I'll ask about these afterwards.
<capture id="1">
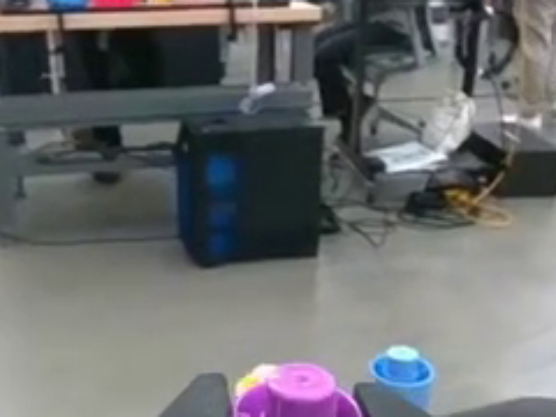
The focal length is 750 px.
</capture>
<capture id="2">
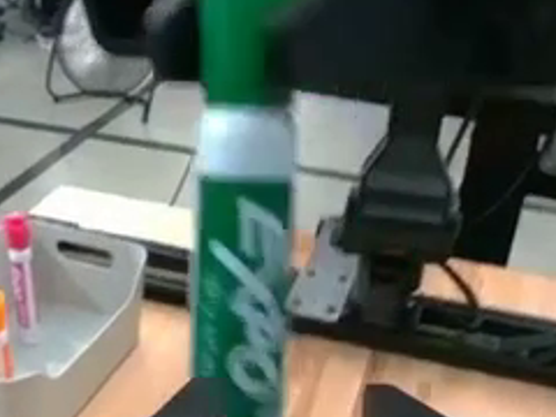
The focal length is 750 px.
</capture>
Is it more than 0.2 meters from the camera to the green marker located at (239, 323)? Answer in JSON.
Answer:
{"estimate": false}
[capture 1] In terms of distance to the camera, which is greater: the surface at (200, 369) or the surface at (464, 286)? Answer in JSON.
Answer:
{"estimate": "surface at (464, 286)"}
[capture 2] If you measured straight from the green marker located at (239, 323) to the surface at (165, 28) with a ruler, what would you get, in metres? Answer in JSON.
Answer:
{"estimate_m": 0.05}
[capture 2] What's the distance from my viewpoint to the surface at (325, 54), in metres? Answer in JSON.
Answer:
{"estimate_m": 0.12}
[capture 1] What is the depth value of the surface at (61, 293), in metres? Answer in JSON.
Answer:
{"estimate_m": 2.37}
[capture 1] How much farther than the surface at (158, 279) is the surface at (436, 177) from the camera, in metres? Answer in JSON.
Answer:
{"estimate_m": 0.54}
